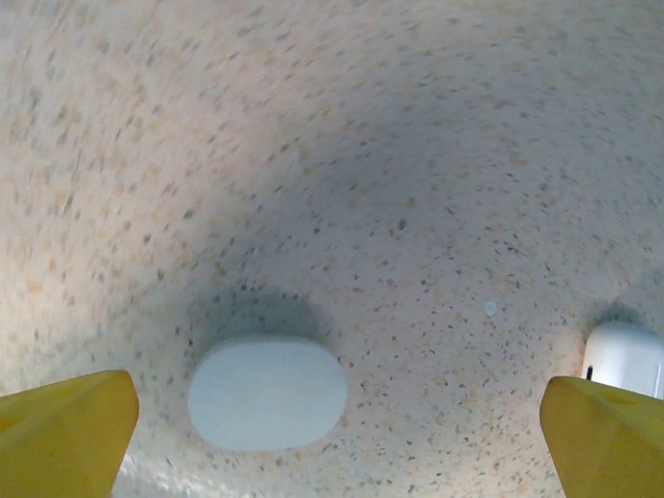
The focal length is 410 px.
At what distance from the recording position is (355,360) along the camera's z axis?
18.3 cm

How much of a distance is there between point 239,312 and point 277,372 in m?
0.03

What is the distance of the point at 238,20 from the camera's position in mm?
172

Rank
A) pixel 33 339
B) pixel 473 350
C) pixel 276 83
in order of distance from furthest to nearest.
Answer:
pixel 473 350 > pixel 276 83 > pixel 33 339

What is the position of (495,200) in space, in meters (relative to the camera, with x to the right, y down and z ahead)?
(0.083, -0.024, 0.205)

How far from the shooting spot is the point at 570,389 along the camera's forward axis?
0.09 metres

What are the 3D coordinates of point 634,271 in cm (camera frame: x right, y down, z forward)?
(17.4, 1.3, 22.9)

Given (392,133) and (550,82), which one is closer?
(392,133)

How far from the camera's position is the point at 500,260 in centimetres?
20.5

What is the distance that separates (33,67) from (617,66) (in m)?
0.29

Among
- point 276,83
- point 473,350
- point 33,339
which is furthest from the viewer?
point 473,350

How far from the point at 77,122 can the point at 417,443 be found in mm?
202

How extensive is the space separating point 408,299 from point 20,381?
16.0 cm

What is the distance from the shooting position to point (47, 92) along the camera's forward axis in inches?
6.00

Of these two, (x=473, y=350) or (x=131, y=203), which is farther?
(x=473, y=350)

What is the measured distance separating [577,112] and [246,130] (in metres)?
0.18

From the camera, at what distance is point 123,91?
0.16m

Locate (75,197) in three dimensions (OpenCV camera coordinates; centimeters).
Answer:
(-9.9, -2.0, 15.4)

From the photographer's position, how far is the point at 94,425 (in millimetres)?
82

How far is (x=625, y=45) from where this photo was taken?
230 millimetres

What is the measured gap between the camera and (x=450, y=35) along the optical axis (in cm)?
20.0

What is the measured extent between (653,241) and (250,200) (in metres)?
0.23

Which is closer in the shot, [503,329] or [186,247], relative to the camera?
[186,247]
